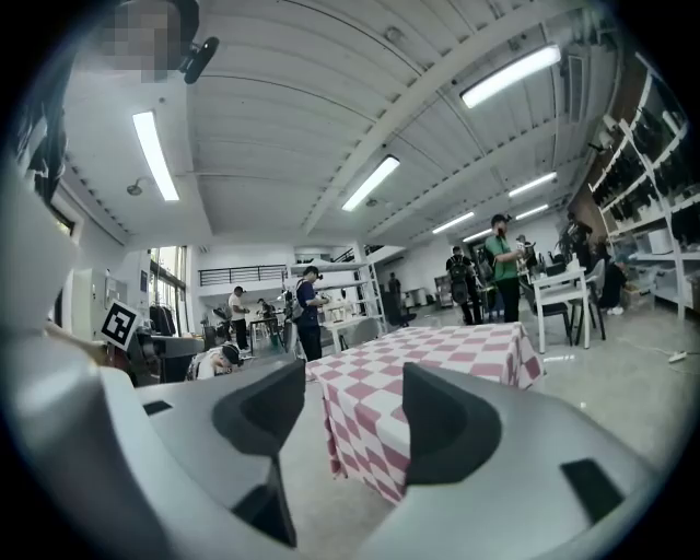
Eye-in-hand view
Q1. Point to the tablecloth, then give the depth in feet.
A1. (436, 352), 1.8ft

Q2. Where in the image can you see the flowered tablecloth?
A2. I can't see the flowered tablecloth here.

